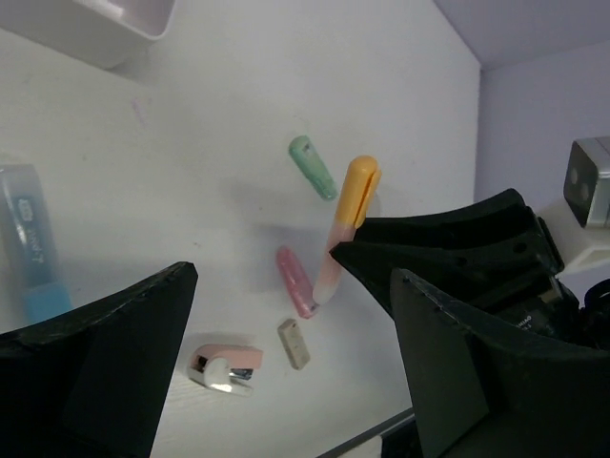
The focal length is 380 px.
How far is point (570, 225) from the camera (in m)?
0.218
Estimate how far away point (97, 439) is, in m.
0.084
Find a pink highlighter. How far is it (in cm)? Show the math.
Location: (299, 288)
Opposite edges: (280, 247), (312, 315)
Span in the image = √((312 - 280)² + (315 - 247)²) = 75 px
Real span ≈ 8.3 cm
Depth = focal length × real span / span in the image = 380 × 8.3 / 75 = 42.1 cm
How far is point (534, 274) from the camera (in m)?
0.205
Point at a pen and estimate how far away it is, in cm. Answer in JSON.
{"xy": [363, 176], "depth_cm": 23.1}
